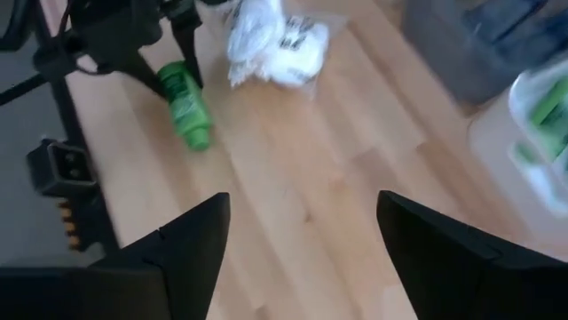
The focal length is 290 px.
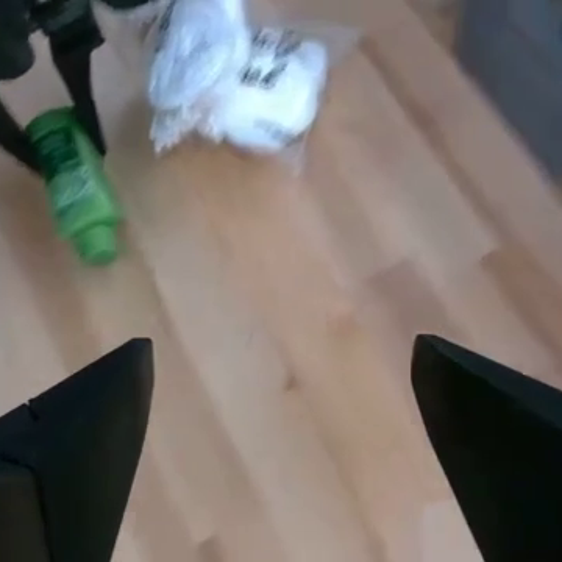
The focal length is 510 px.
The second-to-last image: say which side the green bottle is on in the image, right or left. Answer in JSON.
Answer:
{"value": "left"}
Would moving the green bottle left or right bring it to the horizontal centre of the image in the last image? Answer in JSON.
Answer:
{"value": "right"}
